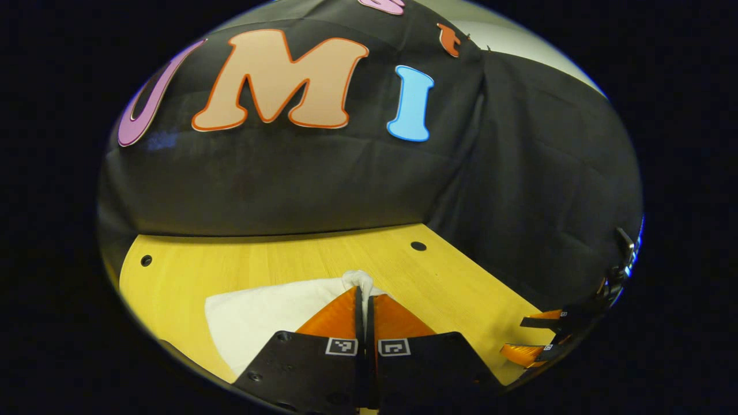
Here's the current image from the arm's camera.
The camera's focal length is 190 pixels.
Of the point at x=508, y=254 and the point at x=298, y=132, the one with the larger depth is the point at x=508, y=254.
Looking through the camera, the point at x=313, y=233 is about fifty-three centimetres away.
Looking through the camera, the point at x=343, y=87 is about thirty-two centimetres away.
